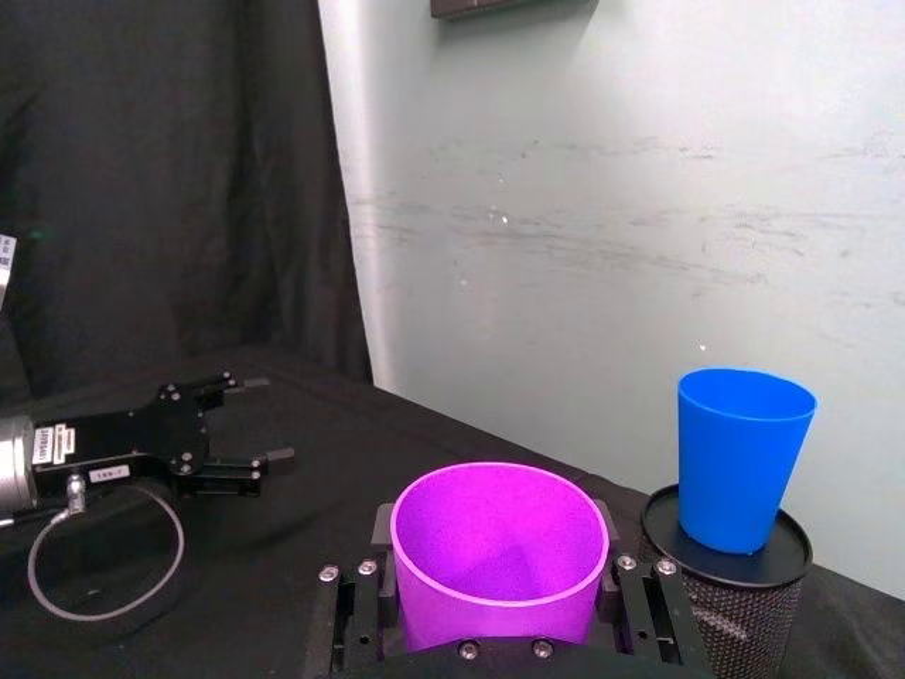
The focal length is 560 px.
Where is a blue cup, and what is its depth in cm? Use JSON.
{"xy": [743, 474], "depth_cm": 26.1}
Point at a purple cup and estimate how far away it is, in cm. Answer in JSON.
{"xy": [501, 543], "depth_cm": 16.5}
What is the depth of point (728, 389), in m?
0.306
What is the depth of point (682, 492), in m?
0.296
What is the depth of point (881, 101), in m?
0.537
